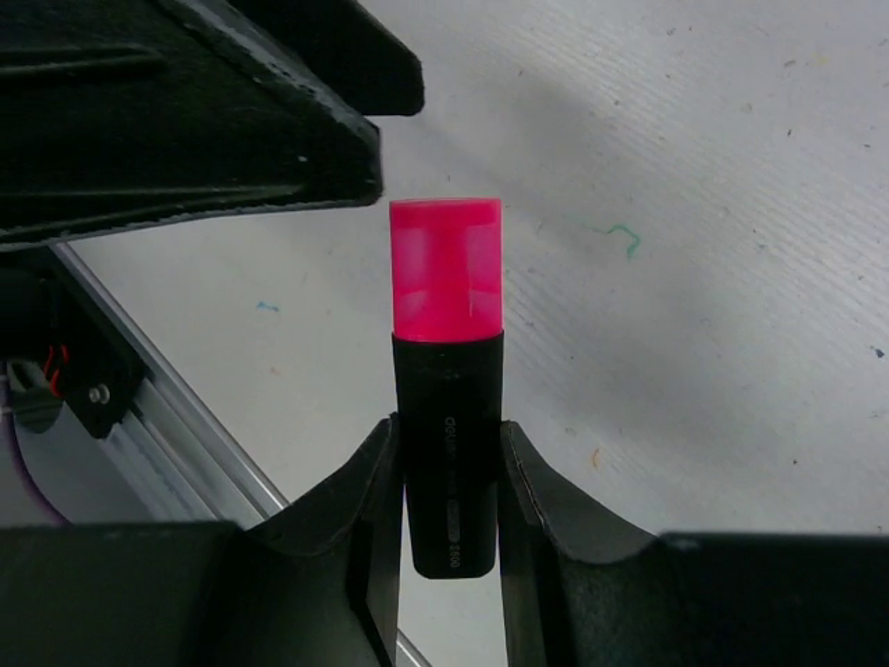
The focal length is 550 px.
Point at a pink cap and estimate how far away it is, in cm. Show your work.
Pixel: (446, 239)
Edges: (445, 201), (447, 342)
Apparent size = √((447 - 445)² + (342 - 201)²) = 141 px
Real size ≈ 3.2 cm
Depth = focal length × real size / apparent size = 550 × 3.2 / 141 = 12.5 cm
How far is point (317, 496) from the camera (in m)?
0.091
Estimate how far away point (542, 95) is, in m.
0.232
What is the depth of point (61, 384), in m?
0.379
